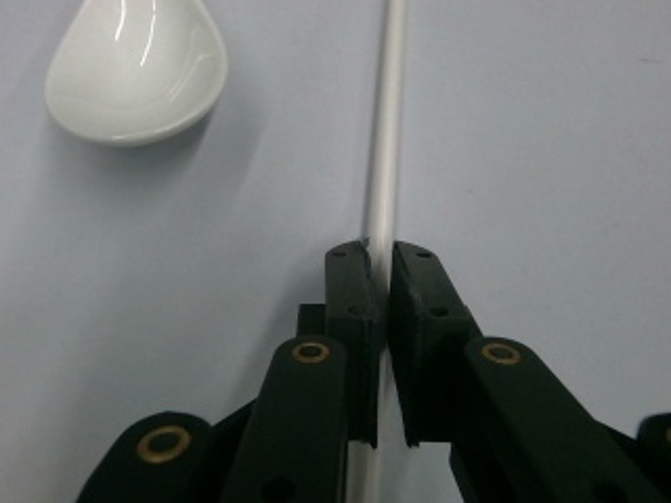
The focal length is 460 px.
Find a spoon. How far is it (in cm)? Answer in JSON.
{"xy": [135, 82], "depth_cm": 11.8}
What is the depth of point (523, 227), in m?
0.121
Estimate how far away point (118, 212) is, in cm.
11.8
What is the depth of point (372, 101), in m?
0.129
